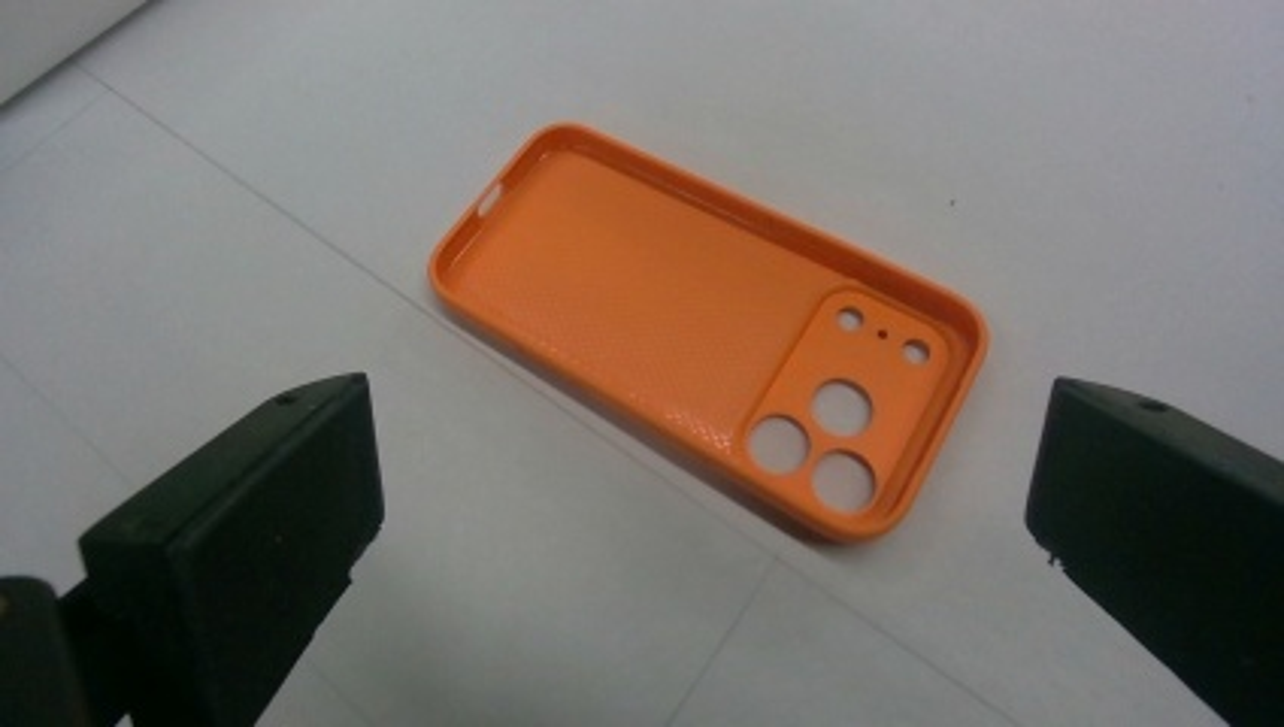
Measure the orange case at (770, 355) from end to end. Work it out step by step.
Real size: about 15.7 cm
Edge pixels: (471, 206), (940, 440)
Size in pixels = sqrt((940 - 471)^2 + (440 - 206)^2) = 524 px
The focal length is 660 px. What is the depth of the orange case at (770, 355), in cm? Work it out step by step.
Depth = focal length * real size / size in pixels = 660 * 15.7 / 524 = 19.8 cm
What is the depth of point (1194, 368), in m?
0.18
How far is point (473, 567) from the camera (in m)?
0.18
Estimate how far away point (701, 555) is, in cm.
17.3
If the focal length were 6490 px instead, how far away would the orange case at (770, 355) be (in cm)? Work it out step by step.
Depth = focal length * real size / size in pixels = 6490 * 15.7 / 524 = 194.5 cm
